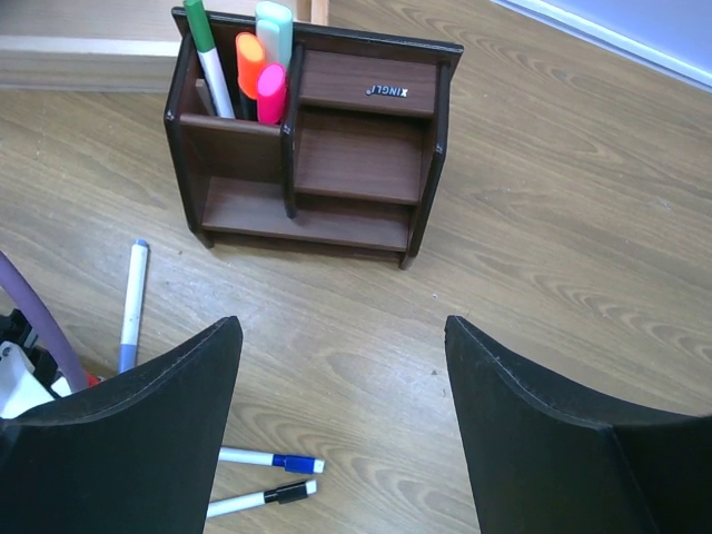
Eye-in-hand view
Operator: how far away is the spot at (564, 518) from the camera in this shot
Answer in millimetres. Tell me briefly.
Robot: The depth at the spot at (564, 518) is 69 mm.
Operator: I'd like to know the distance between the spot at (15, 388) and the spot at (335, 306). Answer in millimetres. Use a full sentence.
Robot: The 3D distance between the spot at (15, 388) and the spot at (335, 306) comes to 228 mm.
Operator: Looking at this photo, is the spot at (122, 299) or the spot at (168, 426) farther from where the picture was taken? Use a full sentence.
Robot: Looking at the spot at (122, 299) and the spot at (168, 426), the one further back is the spot at (122, 299).
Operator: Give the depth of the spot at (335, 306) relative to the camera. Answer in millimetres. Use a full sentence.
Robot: Relative to the camera, the spot at (335, 306) sits at a depth of 388 mm.
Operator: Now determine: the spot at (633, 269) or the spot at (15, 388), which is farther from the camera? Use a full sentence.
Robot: Of the spot at (633, 269) and the spot at (15, 388), the more remote from the camera is the spot at (633, 269).
